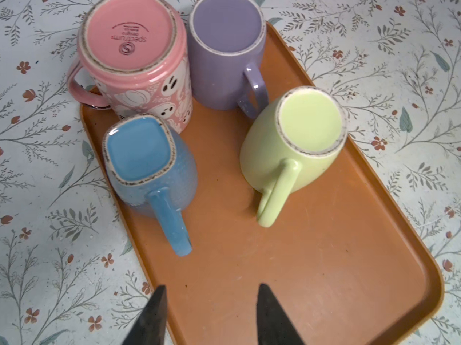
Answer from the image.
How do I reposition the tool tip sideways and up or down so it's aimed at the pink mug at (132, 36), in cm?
left by 6.0cm, then up by 8.3cm
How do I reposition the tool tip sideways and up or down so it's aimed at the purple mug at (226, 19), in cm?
right by 1.8cm, then up by 9.5cm
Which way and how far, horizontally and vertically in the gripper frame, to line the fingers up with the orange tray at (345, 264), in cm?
right by 14.6cm, then down by 12.3cm
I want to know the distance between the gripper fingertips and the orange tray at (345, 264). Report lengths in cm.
22.8cm
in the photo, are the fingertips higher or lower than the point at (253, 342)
higher
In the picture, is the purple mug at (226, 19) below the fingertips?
no
